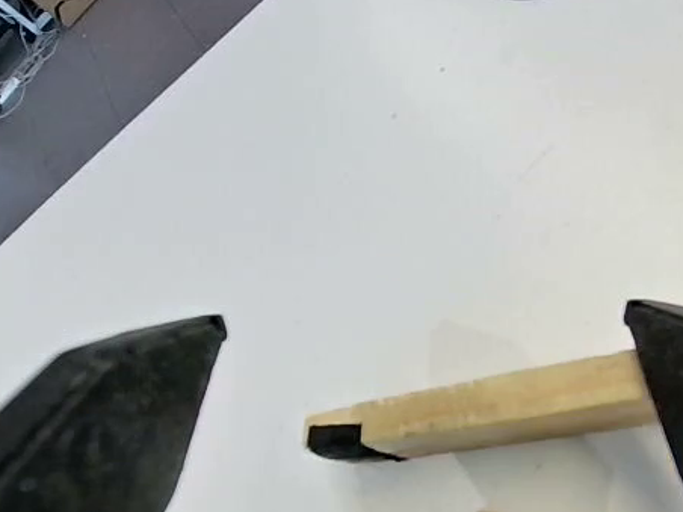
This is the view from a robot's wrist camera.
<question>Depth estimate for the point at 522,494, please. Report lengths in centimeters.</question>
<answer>10.8 centimeters</answer>
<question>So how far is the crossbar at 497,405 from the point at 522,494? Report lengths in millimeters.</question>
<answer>29 millimeters</answer>
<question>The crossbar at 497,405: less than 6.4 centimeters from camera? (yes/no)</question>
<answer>no</answer>
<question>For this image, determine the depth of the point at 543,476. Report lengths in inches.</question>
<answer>4.2 inches</answer>
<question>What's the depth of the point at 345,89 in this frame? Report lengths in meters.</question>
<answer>0.235 meters</answer>
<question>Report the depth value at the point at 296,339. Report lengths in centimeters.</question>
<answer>17.6 centimeters</answer>
